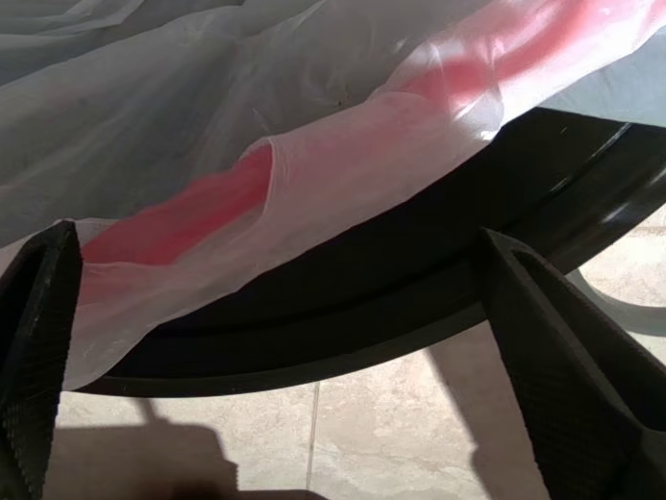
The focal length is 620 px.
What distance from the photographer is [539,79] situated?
0.374ft

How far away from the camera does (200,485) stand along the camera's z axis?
1.851 ft

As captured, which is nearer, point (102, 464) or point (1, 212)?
point (1, 212)

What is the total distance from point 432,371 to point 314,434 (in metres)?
0.117

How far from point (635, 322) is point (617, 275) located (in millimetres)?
54

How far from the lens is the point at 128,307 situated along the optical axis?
116mm

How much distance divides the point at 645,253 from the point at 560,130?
0.396 metres

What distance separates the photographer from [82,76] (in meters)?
0.142

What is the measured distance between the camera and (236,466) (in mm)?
558

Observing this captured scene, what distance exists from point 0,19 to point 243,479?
0.500 m

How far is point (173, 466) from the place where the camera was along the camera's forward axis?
1.794 feet

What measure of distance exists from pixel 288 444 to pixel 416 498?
15.2cm

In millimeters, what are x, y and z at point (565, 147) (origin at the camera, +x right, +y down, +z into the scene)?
(49, -22, 144)

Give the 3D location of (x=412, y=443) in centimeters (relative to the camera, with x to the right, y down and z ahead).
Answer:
(6.9, 17.5, 57.3)

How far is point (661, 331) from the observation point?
21.35 inches

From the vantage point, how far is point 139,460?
53.6 centimetres

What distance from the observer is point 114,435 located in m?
0.515

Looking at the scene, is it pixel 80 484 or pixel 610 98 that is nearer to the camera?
pixel 610 98

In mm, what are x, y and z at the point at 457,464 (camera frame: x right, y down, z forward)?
(114, 201, 599)

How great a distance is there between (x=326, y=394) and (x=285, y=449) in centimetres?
7.4
